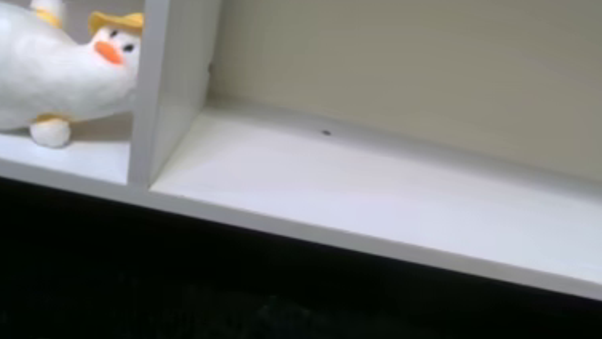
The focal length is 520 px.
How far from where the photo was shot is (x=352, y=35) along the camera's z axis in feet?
1.480

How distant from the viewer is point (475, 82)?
46.4 centimetres

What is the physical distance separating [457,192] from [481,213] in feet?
0.098

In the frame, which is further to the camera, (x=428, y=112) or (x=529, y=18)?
(x=428, y=112)

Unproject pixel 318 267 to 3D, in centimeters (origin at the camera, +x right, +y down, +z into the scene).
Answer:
(1.4, 7.9, 41.6)

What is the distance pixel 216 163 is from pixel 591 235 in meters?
0.283

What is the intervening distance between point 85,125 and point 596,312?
1.441 feet

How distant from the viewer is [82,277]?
1.149ft

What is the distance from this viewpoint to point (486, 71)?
459 millimetres

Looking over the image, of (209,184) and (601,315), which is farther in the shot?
(601,315)

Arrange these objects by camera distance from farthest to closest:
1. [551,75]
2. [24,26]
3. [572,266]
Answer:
[551,75]
[572,266]
[24,26]

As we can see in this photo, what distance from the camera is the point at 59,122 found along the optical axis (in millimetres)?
318

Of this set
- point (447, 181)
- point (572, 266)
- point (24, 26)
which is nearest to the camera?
point (24, 26)

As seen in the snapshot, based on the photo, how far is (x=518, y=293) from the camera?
444mm

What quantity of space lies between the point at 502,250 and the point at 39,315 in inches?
11.36

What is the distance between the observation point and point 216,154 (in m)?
0.366

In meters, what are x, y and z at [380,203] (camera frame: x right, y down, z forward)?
(0.054, 0.024, 0.353)

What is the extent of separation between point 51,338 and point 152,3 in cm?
19.5

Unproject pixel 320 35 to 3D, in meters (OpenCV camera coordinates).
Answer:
(0.017, -0.113, 0.452)

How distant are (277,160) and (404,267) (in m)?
0.152

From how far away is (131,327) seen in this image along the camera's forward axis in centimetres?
31.9

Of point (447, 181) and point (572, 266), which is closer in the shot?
point (572, 266)

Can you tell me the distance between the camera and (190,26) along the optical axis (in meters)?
0.327
